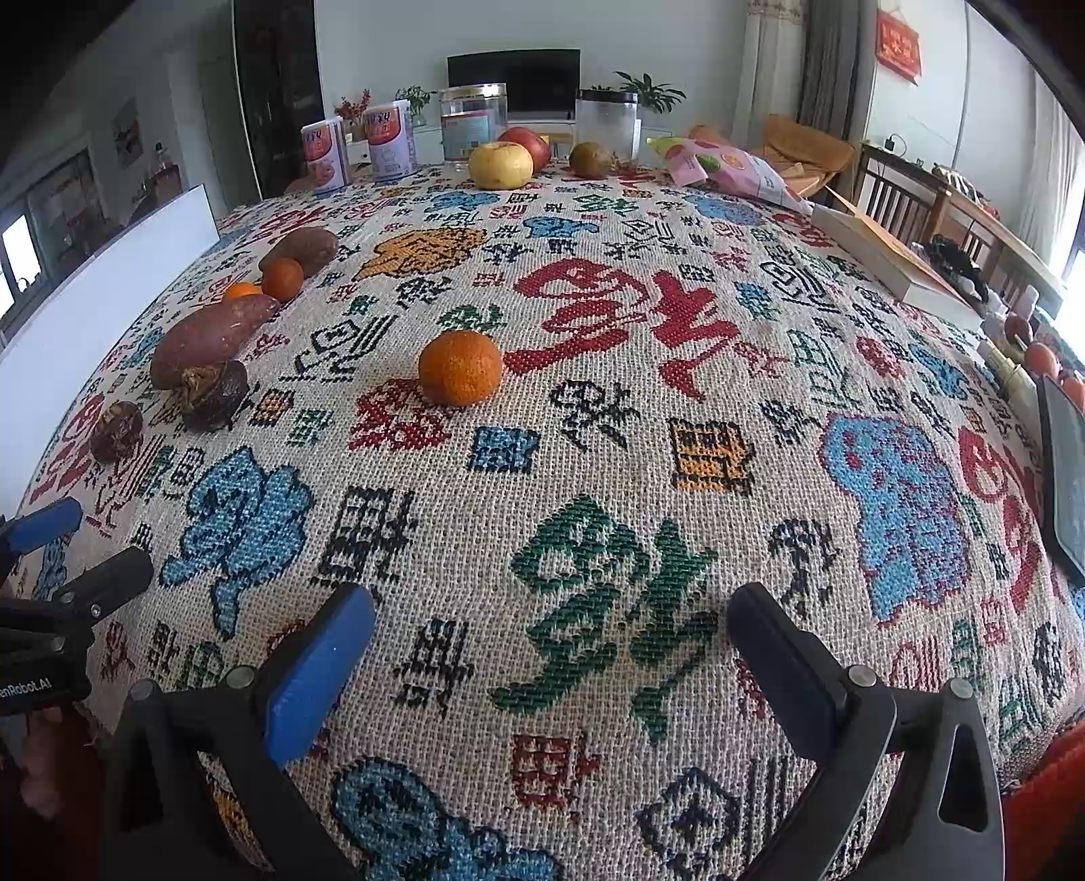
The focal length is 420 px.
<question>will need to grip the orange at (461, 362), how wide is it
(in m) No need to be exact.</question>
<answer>0.03 meters</answer>
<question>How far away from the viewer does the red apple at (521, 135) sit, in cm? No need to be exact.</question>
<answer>36 centimeters</answer>
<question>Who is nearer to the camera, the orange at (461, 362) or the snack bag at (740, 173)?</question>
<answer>The orange</answer>
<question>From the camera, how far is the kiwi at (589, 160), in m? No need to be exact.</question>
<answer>0.38 meters</answer>
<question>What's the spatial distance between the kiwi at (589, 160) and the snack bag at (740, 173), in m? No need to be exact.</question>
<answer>0.18 meters</answer>
